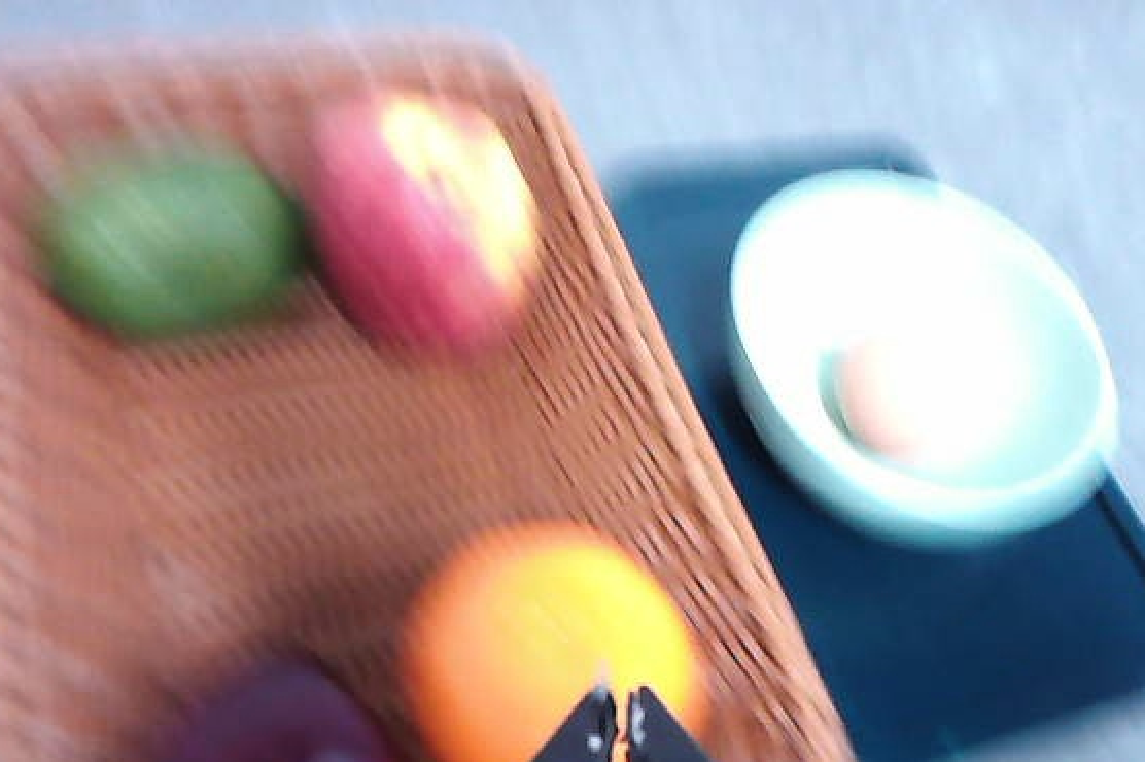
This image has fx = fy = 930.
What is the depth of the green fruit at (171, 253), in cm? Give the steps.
Actual size: about 5.7 cm
Endpoints: (160, 147), (181, 335)
Size in the image = sqrt((181 - 160)^2 + (335 - 147)^2) = 189 px
Distance = focal length * actual size / size in the image = 930 * 5.7 / 189 = 28.0 cm
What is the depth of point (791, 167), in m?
0.44
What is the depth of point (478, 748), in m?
0.23
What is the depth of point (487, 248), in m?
0.30
